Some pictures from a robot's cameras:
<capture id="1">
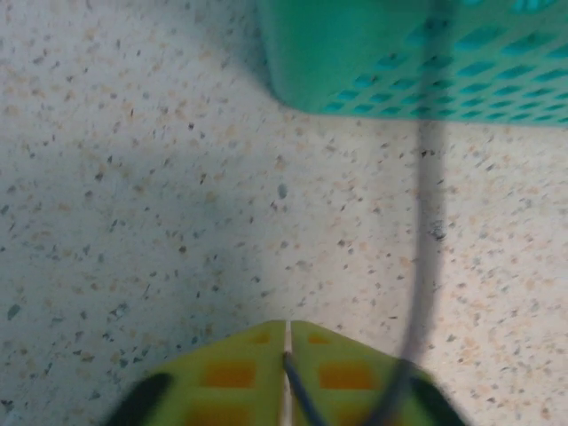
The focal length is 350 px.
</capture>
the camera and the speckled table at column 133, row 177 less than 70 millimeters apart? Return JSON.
{"result": false}
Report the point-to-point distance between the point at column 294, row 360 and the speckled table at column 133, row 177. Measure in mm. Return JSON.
{"result_mm": 86}
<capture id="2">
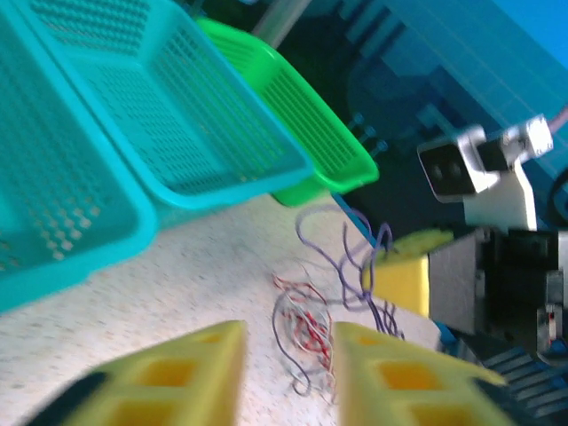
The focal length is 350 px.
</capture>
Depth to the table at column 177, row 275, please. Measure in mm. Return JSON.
{"result_mm": 346}
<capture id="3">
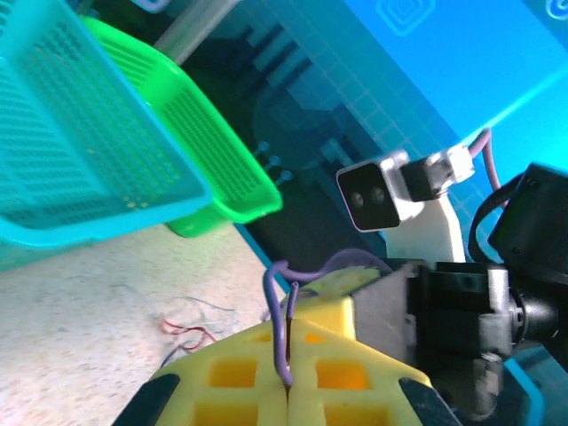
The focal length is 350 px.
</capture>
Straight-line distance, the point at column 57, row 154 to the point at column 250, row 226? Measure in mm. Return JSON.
{"result_mm": 382}
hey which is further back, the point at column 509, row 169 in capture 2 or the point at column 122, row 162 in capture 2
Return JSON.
{"result": "point at column 122, row 162 in capture 2"}
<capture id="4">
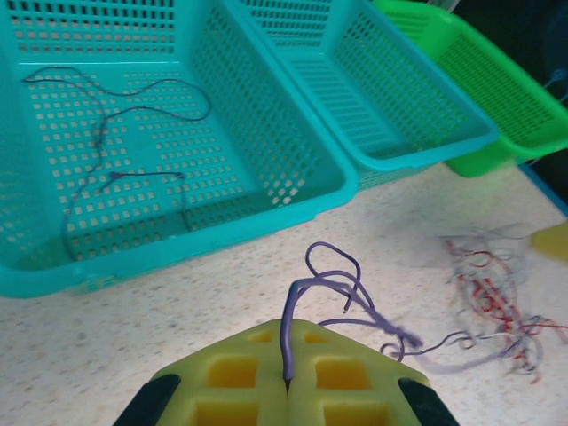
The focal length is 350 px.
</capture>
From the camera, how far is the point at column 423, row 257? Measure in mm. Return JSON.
{"result_mm": 413}
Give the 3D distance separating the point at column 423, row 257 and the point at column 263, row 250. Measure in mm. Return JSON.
{"result_mm": 201}
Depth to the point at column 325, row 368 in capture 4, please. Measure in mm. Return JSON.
{"result_mm": 71}
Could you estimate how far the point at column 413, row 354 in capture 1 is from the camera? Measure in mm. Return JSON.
{"result_mm": 126}
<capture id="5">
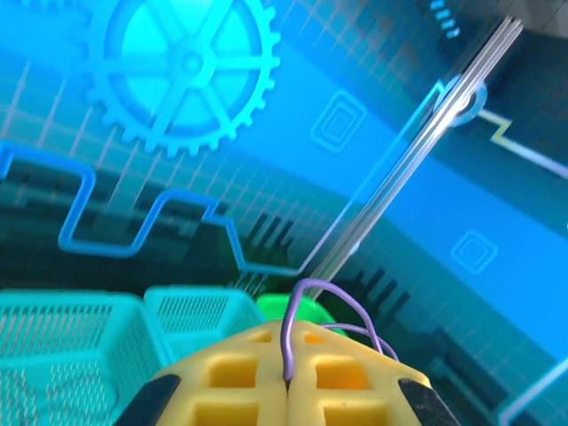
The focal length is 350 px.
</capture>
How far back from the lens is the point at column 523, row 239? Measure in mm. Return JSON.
{"result_mm": 702}
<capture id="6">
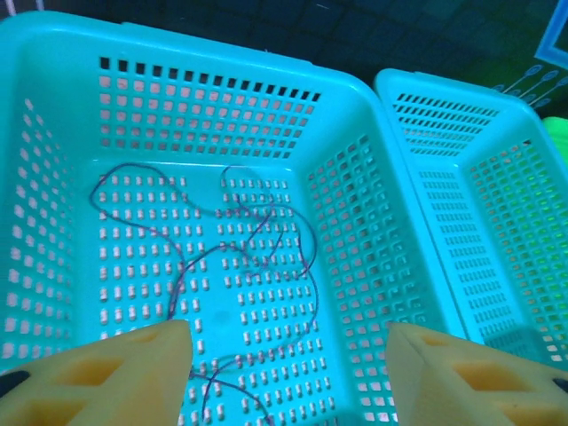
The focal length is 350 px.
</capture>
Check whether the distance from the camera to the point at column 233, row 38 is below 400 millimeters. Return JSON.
{"result": true}
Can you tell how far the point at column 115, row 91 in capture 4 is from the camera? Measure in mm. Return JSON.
{"result_mm": 393}
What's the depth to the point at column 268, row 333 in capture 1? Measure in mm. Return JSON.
{"result_mm": 82}
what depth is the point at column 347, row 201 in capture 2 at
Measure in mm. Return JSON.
{"result_mm": 744}
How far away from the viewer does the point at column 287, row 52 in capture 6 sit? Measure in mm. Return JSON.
{"result_mm": 334}
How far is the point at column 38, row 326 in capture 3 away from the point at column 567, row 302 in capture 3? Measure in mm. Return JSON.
{"result_mm": 382}
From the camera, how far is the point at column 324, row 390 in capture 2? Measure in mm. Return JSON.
{"result_mm": 372}
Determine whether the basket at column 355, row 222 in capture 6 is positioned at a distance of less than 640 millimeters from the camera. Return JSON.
{"result": true}
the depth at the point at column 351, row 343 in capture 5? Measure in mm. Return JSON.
{"result_mm": 77}
